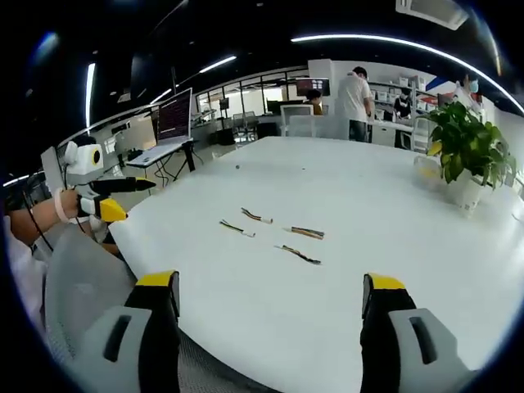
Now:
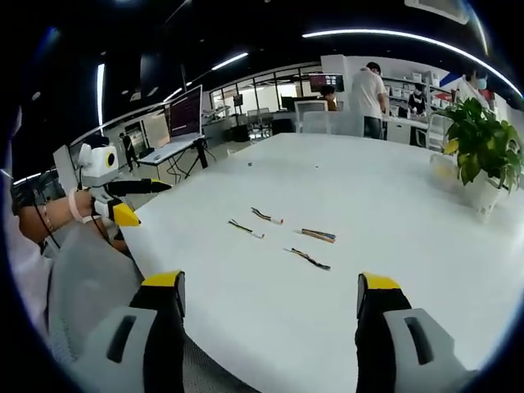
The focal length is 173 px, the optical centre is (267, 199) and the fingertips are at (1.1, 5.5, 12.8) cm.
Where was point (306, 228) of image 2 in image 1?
[296, 226]
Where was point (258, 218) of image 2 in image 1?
[248, 218]
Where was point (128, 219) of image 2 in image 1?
[115, 213]
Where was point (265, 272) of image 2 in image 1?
[258, 269]
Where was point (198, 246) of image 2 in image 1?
[190, 247]
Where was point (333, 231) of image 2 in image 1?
[322, 228]
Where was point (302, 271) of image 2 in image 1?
[293, 267]
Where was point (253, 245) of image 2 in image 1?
[244, 243]
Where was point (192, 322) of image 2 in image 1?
[188, 321]
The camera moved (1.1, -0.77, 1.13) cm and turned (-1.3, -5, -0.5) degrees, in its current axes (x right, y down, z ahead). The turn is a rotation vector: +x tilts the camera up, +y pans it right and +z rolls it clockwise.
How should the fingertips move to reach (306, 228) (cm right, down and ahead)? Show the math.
Same point in image 1: (296, 226)
Lens distortion: small
With the camera's turn undone = (296, 226) rotated by (1.3, 5, 0.5) degrees = (311, 223)
Parallax in x = 311 - 306 = 5 px, too small to triangulate
Depth by eye: about 33.8 cm
Right of the camera: about 7.9 cm
Down from the camera: about 5.7 cm
From the fingertips = (right, down, depth) - fingertips = (7.9, 5.7, 33.8) - (1.1, 5.5, 12.8) = (6.8, 0.2, 21.0) cm
Between the fingers? no
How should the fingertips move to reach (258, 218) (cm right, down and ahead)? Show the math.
Same point in image 1: (248, 218)
Lens distortion: small
With the camera's turn undone = (248, 218) rotated by (1.3, 5, 0.5) degrees = (263, 214)
Parallax in x = 263 - 258 = 5 px, too small to triangulate
Depth by eye: about 39.0 cm
Right of the camera = (x - centre x) * depth / focal length = (258 - 267) * 39.0 / 173 = -2.0 cm
Down from the camera = (y - centre y) * depth / focal length = (218 - 199) * 39.0 / 173 = 4.3 cm
From the fingertips = (right, down, depth) - fingertips = (-2.0, 4.3, 39.0) - (1.1, 5.5, 12.8) = (-3.1, -1.2, 26.2) cm
Between the fingers? no
